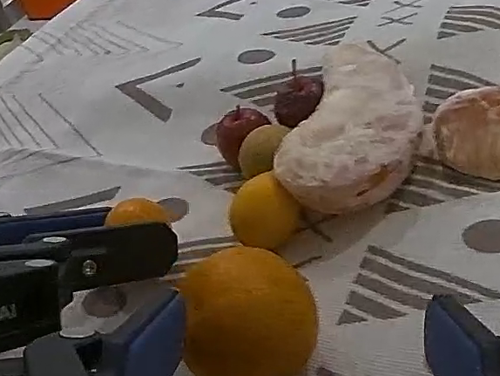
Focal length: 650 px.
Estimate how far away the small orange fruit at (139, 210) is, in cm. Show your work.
Real span ~ 2.0 cm
Edge pixels: (109, 212), (166, 210)
Span in the image = sqrt((166 - 109)**2 + (212 - 210)**2) = 57 px
Distance from the camera = focal length * real span / span in the image = 650 * 2.0 / 57 = 22.8 cm
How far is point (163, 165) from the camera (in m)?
0.279
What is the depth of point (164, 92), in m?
0.314
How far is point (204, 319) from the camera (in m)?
0.163
